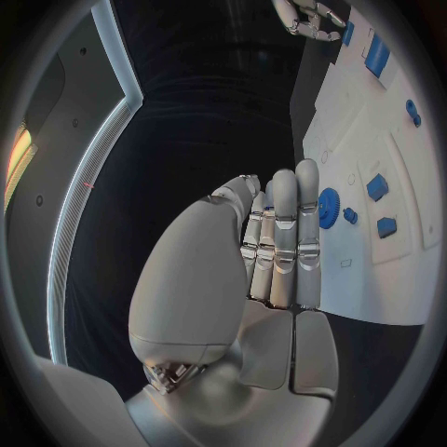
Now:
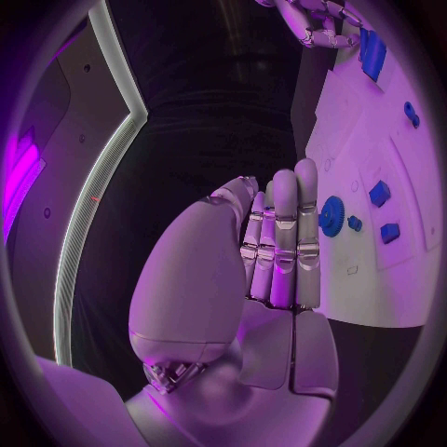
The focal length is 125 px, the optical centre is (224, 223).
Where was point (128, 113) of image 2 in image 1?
[122, 96]
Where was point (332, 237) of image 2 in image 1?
[327, 228]
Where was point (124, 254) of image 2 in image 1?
[117, 241]
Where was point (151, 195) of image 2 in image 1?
[145, 180]
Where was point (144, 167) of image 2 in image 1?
[139, 152]
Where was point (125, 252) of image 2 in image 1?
[118, 239]
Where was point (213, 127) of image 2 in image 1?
[210, 113]
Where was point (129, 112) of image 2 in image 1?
[124, 95]
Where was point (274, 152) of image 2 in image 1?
[271, 142]
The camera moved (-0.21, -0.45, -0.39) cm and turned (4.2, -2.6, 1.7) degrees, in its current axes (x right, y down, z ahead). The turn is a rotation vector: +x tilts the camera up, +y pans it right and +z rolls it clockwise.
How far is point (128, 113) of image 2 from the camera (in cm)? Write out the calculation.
In image 1: (122, 96)
Lens distortion: too large to triangulate
Estimated depth ≈ 95.8 cm
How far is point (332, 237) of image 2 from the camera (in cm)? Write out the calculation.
In image 1: (327, 228)
Lens distortion: too large to triangulate
Estimated depth ≈ 17.6 cm
